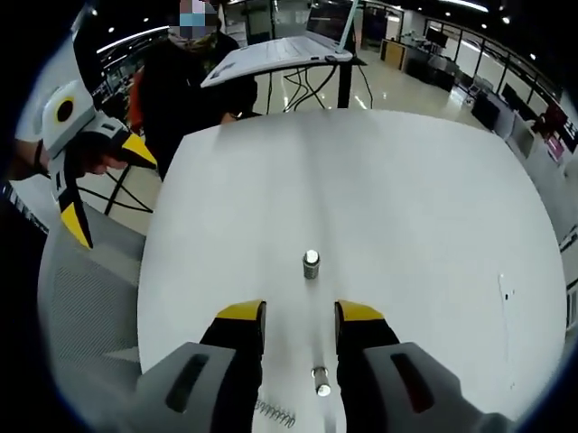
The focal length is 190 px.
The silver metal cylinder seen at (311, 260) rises 6 centimetres from the table.
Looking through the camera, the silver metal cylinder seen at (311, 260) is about 16 centimetres away.
